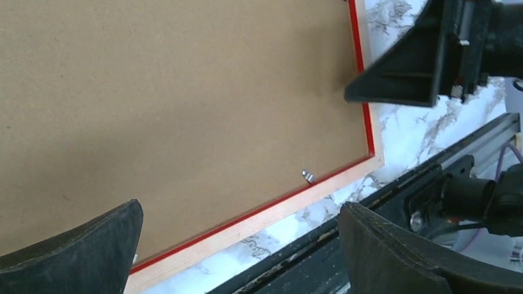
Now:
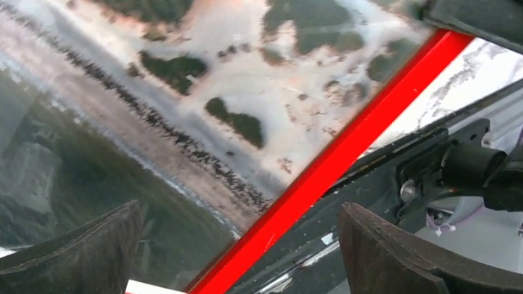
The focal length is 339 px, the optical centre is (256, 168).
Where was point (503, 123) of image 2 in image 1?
[483, 159]
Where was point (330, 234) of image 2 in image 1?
hidden
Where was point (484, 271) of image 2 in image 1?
on the gripper
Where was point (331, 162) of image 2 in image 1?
moved
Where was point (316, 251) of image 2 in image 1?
[344, 282]
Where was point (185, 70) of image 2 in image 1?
moved
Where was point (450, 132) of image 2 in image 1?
[443, 167]
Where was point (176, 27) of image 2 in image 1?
moved
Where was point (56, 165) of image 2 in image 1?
moved
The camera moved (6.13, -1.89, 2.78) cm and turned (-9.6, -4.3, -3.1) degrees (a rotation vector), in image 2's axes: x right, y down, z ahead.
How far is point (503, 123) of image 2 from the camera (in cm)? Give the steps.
In image 1: (483, 159)
Lens distortion: small
Without the rotation = (483, 159) rotated by (9.6, 4.3, 3.1) degrees = (528, 113)
Disparity in x = 528 - 503 = 25 px
Pixels from centre = 528 - 256 = 272 px
Depth = (focal length · move right - pixels from centre · move ahead) / disparity = (339 · 6.13 - 272 · 2.78) / 25 = (2078.07 - 756.16) / 25 = 1321.91 / 25 = 52.9 cm
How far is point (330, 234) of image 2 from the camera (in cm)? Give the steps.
In image 1: hidden, so can't triangulate
Estimated depth ≈ 38.4 cm
